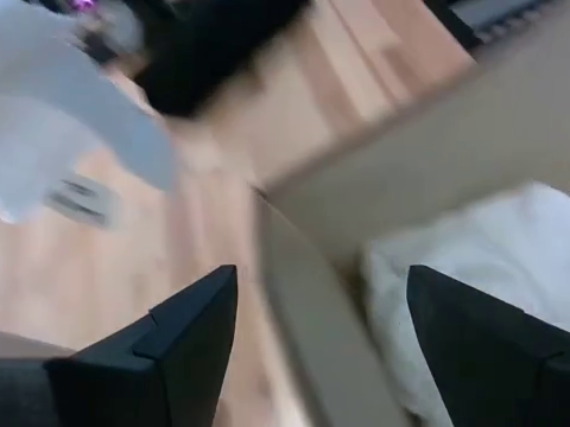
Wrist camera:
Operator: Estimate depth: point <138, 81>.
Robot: Around 491 mm.
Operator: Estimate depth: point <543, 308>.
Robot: Around 217 mm.
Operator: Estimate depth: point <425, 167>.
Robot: Around 210 mm.
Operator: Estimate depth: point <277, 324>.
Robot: Around 152 mm.
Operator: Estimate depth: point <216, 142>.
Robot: Around 481 mm.
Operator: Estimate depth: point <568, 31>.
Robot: Around 172 mm.
